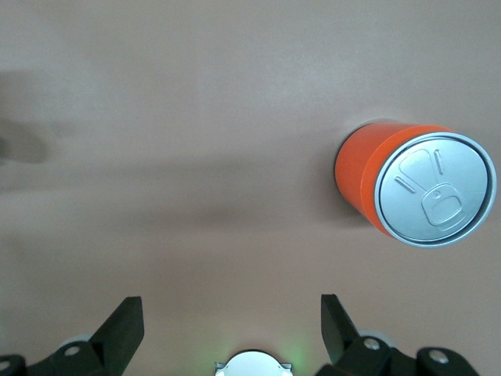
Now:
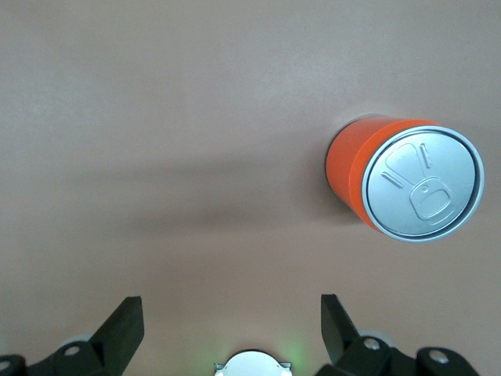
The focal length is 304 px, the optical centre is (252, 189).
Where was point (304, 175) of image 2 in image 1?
[313, 177]
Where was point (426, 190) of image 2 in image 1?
[438, 196]
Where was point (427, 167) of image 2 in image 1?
[440, 173]
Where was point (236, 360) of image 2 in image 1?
[237, 360]
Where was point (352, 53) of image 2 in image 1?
[365, 57]
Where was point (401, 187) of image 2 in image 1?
[414, 192]
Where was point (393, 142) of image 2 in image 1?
[407, 148]
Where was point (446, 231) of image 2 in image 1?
[456, 237]
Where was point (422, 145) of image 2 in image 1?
[436, 151]
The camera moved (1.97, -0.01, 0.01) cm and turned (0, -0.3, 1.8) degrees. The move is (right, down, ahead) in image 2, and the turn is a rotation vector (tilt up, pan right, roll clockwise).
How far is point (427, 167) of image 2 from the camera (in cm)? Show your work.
Match in image 1: (440, 173)
Lens distortion: small
Without the rotation = (440, 173) rotated by (0, 0.3, -1.8) degrees = (442, 167)
Shift in x = 442 - 427 = 15 px
Pixels from centre = 442 - 252 = 190 px
Depth = (focal length * move right - pixels from centre * move ahead) / shift = (304 * 1.97 - 190 * 0.01) / 15 = (598.88 - 1.9) / 15 = 596.98 / 15 = 39.8 cm
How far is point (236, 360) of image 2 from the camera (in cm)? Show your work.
Match in image 1: (237, 360)
Lens distortion: small
Without the rotation = (237, 360) rotated by (0, 0.3, -1.8) degrees = (244, 360)
Shift in x = 244 - 236 = 8 px, too small to triangulate
Depth by eye ~ 71.3 cm
